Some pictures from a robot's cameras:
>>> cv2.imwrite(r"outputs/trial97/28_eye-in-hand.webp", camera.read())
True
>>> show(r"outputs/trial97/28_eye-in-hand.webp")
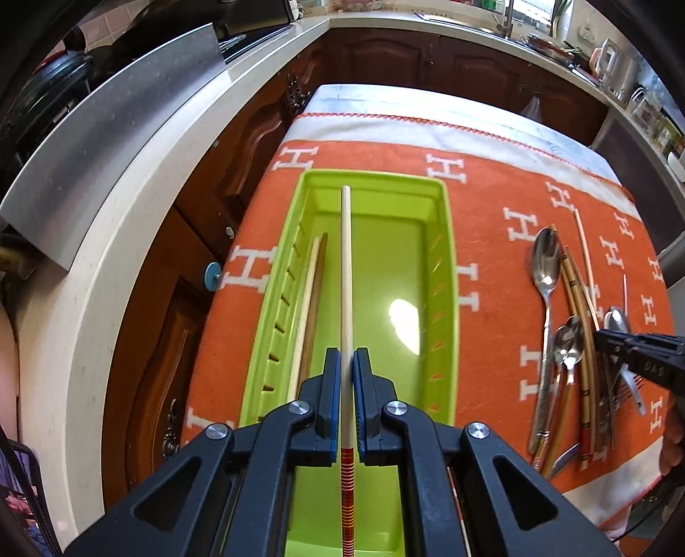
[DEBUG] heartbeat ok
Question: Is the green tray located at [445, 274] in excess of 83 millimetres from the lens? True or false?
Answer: true

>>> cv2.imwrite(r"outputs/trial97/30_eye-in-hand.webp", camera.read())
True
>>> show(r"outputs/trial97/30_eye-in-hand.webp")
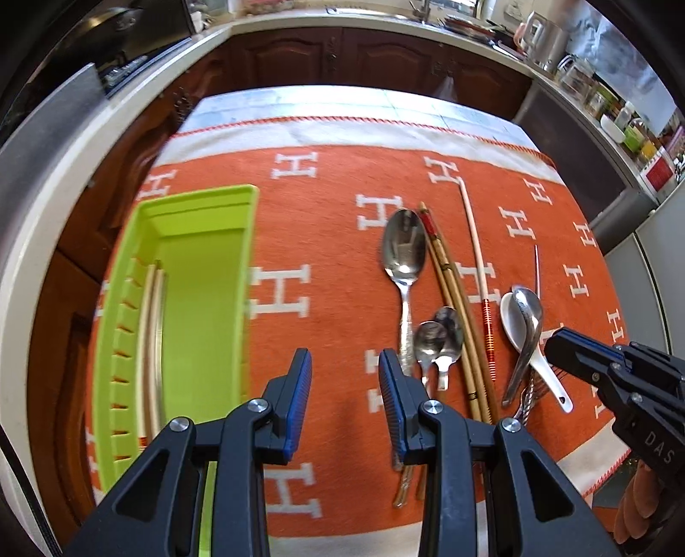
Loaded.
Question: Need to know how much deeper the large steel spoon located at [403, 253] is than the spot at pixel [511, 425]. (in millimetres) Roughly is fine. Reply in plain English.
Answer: From the camera, the large steel spoon located at [403, 253] is more distant than the spot at pixel [511, 425] by 144 millimetres.

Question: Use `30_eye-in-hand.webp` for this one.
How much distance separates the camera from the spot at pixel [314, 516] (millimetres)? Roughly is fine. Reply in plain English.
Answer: The z-distance from the camera to the spot at pixel [314, 516] is 135 millimetres.

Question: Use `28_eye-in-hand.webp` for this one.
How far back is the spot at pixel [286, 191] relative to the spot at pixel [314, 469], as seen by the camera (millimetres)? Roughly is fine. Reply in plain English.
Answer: From the viewpoint, the spot at pixel [286, 191] is farther than the spot at pixel [314, 469] by approximately 104 millimetres.

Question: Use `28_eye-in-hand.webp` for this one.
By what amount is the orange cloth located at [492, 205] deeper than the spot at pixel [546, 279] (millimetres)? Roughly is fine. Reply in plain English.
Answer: The orange cloth located at [492, 205] is farther from the camera than the spot at pixel [546, 279] by 50 millimetres.

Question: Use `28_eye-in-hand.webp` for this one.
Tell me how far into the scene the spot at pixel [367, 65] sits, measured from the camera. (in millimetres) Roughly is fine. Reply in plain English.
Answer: The distance between the lens and the spot at pixel [367, 65] is 642 millimetres.

